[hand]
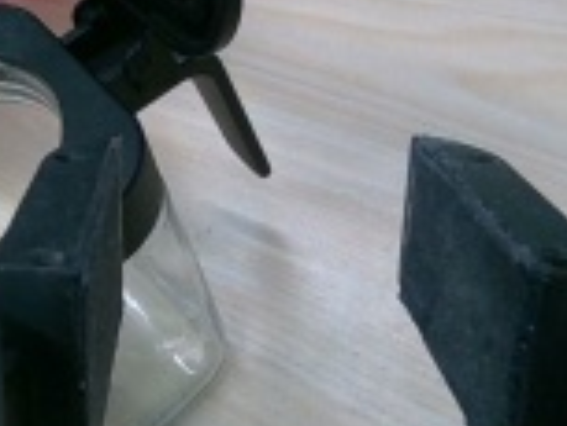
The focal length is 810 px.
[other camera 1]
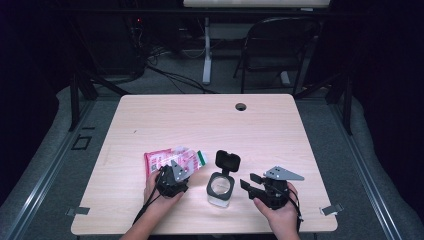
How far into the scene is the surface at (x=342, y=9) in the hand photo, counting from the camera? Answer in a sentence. Seen from the camera, the surface at (x=342, y=9) in the hand photo lies at a depth of 10.7 in.
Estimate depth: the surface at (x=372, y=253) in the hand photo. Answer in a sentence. From where the picture was taken, the surface at (x=372, y=253) in the hand photo is about 8.5 in away.
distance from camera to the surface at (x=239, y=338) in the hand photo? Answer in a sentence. The depth of the surface at (x=239, y=338) in the hand photo is 8.2 in.
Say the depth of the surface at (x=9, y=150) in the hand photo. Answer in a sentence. The estimated depth of the surface at (x=9, y=150) in the hand photo from the camera is 10.1 in.
